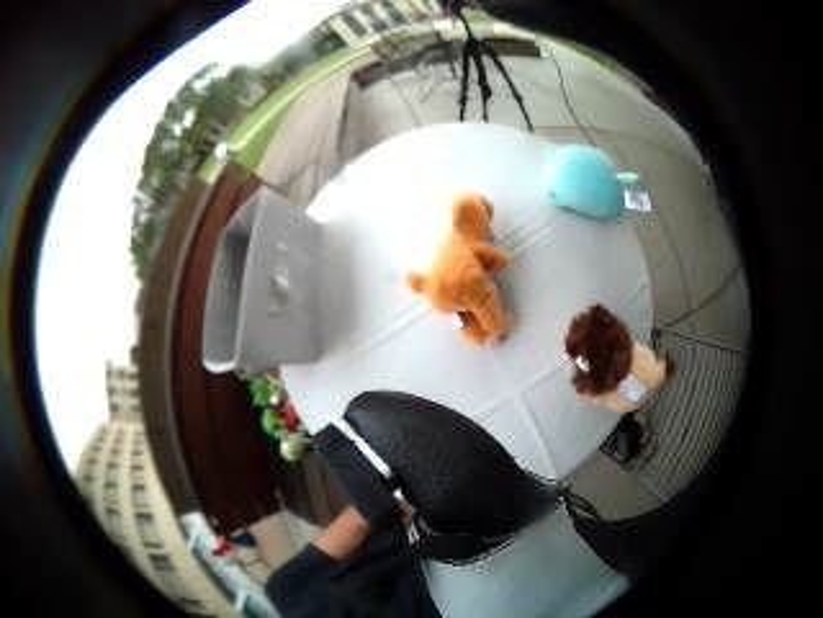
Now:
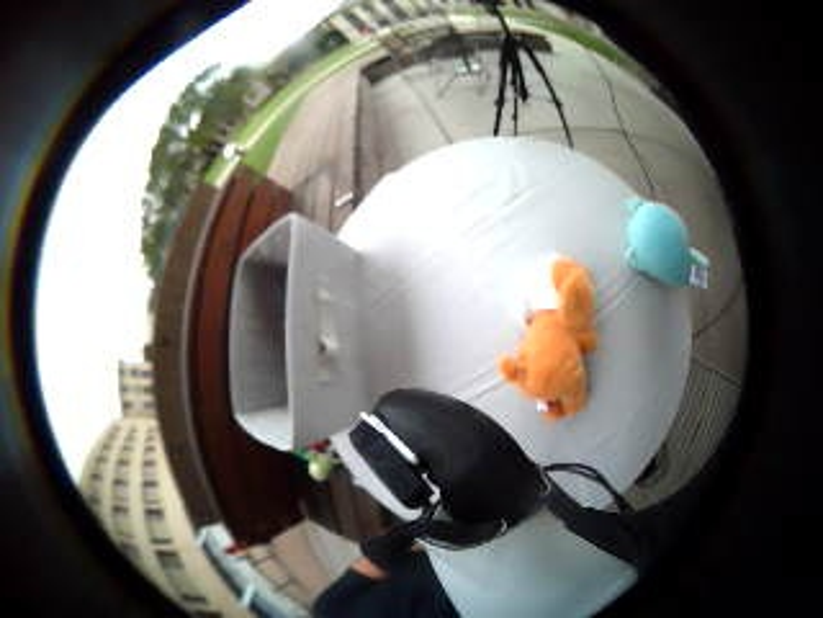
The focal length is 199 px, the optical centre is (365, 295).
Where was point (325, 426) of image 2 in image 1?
[271, 352]
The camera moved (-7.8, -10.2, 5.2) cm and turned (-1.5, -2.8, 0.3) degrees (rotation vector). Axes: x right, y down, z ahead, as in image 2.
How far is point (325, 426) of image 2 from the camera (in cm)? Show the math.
Match in image 1: (271, 352)
Lens distortion: too large to triangulate
Estimated depth ≈ 25.2 cm
